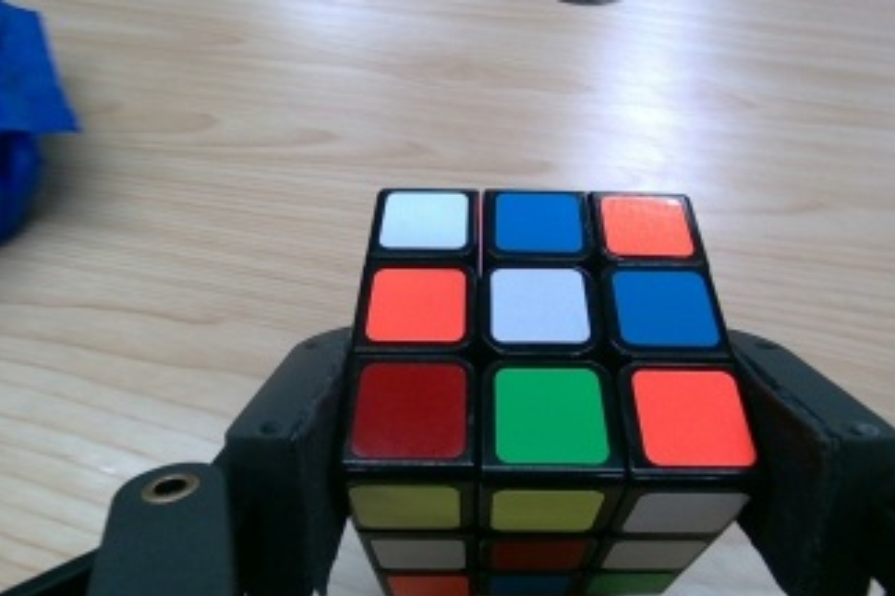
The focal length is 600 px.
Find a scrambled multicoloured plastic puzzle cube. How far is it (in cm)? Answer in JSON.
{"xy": [547, 450], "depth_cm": 7.1}
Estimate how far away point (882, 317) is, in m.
0.183
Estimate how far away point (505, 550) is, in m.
0.085
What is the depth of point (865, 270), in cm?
19.5
